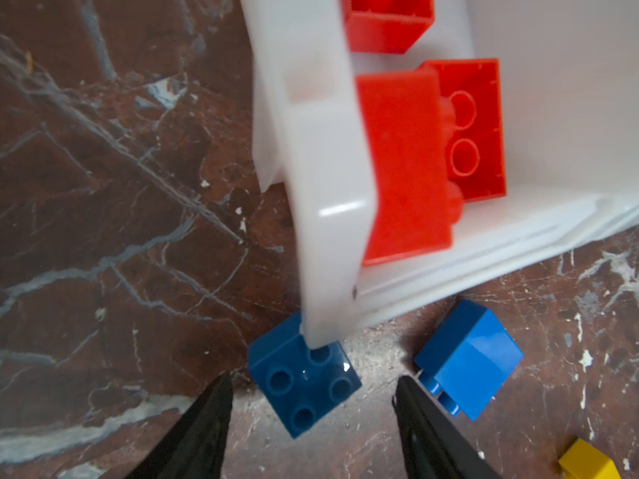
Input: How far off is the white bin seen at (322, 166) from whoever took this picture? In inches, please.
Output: 1.3in
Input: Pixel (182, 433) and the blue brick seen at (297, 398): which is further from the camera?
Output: the blue brick seen at (297, 398)
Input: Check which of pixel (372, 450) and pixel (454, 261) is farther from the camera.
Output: pixel (372, 450)
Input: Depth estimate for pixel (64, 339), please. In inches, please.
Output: 3.7in
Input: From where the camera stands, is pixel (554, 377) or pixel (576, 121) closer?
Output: pixel (576, 121)
